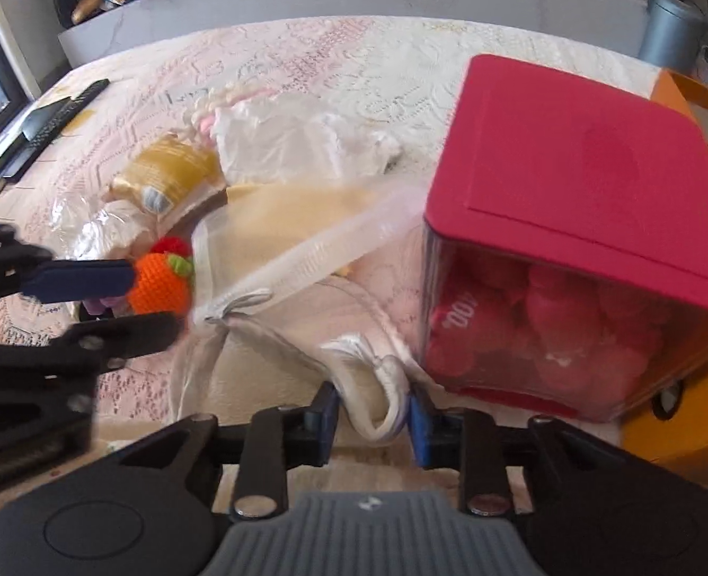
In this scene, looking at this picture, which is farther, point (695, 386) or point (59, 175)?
point (59, 175)

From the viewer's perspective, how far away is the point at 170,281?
20.5 cm

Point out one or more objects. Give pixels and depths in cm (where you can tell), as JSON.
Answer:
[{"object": "cream drawstring pouch", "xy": [284, 364]}, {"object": "orange crochet fruit", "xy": [159, 289], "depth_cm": 20.3}]

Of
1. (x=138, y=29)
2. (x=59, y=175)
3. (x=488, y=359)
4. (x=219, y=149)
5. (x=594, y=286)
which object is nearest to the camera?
(x=594, y=286)

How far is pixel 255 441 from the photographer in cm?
8.0

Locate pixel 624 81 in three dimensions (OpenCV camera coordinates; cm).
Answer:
(32.3, -25.5, 35.2)

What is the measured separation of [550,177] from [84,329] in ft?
0.503

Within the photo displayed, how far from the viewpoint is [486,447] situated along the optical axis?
77 millimetres

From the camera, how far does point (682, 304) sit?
3.27 inches

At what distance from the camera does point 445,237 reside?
98 millimetres

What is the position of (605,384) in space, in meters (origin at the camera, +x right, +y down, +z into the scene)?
(0.104, 0.040, 0.138)

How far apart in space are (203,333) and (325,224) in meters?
0.092

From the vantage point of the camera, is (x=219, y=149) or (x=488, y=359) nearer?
(x=488, y=359)

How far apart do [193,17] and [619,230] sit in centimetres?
204.9

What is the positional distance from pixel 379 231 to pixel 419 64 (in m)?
0.268

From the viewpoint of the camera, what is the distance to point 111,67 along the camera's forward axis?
1.708ft

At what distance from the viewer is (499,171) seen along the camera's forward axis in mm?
107

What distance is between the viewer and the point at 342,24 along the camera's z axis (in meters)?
0.454
